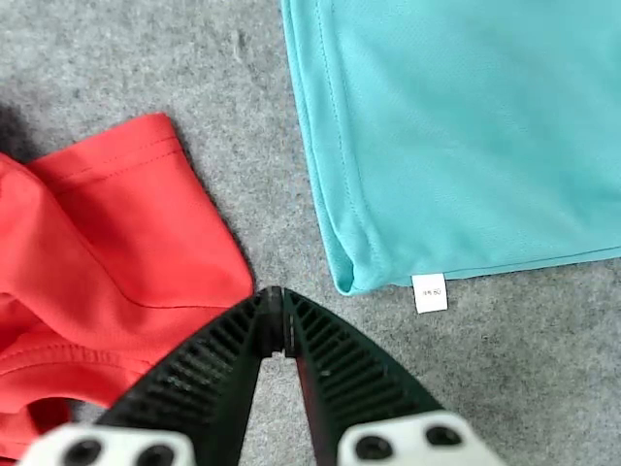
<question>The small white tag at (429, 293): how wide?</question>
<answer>1.5 centimeters</answer>
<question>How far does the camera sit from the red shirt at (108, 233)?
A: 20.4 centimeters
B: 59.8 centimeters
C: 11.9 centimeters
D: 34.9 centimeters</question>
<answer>A</answer>
